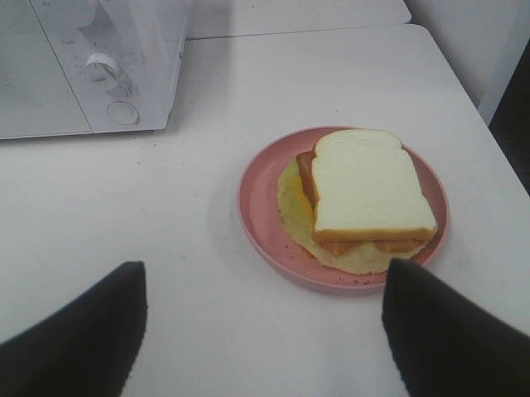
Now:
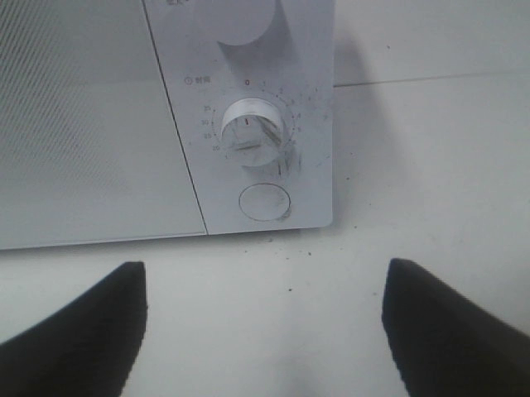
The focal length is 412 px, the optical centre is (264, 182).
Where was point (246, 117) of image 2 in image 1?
[94, 63]
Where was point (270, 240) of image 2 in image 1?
[134, 138]
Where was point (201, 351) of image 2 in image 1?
[85, 191]
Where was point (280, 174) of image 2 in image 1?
[127, 96]
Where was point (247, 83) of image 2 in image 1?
[95, 45]
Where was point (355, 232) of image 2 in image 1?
[185, 133]
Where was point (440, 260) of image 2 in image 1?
[225, 147]
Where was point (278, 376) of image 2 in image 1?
[123, 200]
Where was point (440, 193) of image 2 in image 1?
[241, 111]
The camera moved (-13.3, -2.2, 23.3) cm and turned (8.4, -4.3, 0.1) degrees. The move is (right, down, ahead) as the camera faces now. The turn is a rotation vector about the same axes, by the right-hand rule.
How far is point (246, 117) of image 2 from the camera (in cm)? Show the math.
In image 1: (94, 63)
Lens distortion: small
Corrected for the turn = (94, 63) rotated by (-8.4, 4.3, -0.1) degrees = (134, 129)
Disparity in x = 134 - 246 = -112 px
Pixels from centre = 134 - 264 = -130 px
Depth = (focal length * move right - pixels from centre * move ahead) / disparity = (412 * (-13.3) - (-130) * 23.3) / (-112) = (-5479.6 - (-3029)) / (-112) = -2450.6 / (-112) = 21.9 cm
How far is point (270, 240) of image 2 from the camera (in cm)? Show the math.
In image 1: (134, 138)
Lens distortion: small
Corrected for the turn = (134, 138) rotated by (-8.4, 4.3, -0.1) degrees = (168, 199)
Disparity in x = 168 - 270 = -102 px
Pixels from centre = 168 - 264 = -96 px
Depth = (focal length * move right - pixels from centre * move ahead) / disparity = (412 * (-13.3) - (-96) * 23.3) / (-102) = (-5479.6 - (-2236.8)) / (-102) = -3242.8 / (-102) = 31.8 cm
